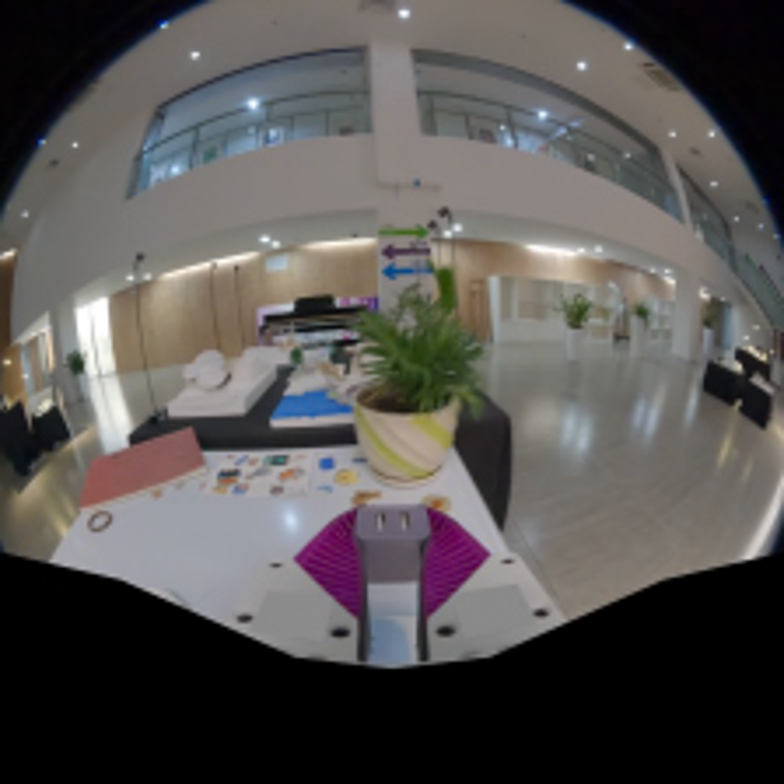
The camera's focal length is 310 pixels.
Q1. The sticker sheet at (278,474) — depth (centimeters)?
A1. about 57.2 centimetres

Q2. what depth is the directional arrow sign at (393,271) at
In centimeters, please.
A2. about 341.4 centimetres

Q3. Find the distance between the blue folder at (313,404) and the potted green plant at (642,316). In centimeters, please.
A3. about 656.9 centimetres

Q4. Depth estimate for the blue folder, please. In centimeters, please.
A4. about 91.2 centimetres

